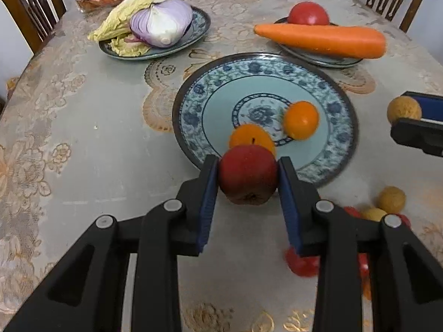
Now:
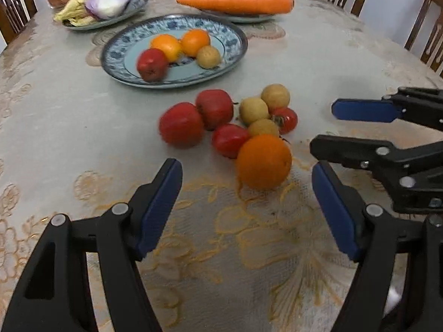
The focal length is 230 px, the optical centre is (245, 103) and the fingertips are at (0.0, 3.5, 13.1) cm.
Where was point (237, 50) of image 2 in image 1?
[343, 123]
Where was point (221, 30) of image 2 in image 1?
[317, 84]
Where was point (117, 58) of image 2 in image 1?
[194, 124]
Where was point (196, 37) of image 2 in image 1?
[306, 116]
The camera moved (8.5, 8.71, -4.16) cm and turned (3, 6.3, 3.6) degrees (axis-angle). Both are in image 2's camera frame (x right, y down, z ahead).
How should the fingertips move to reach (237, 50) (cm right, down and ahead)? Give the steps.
Same point in image 1: (343, 123)
Lens distortion: too large to triangulate
Estimated depth ≈ 26.1 cm
Right of the camera ≈ -1.0 cm
Down from the camera ≈ -6.2 cm
From the fingertips = (right, down, depth) - fingertips = (-1.0, -6.2, 26.1) - (0.0, 3.5, 13.1) = (-1.0, -9.7, 13.0) cm
Between the fingers? no
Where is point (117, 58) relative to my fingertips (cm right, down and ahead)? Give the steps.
Same point in image 1: (194, 124)
Lens distortion: too large to triangulate
Estimated depth ≈ 23.8 cm
Right of the camera ≈ -15.1 cm
Down from the camera ≈ -5.4 cm
From the fingertips = (right, down, depth) - fingertips = (-15.1, -5.4, 23.8) - (0.0, 3.5, 13.1) = (-15.1, -8.9, 10.7) cm
Between the fingers? no
